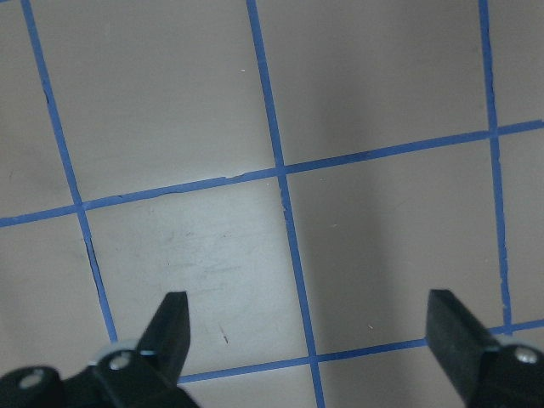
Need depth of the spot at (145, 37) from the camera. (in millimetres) 430
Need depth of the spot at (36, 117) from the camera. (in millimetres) 448
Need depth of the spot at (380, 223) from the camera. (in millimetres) 463
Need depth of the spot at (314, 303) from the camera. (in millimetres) 484
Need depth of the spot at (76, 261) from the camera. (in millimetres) 479
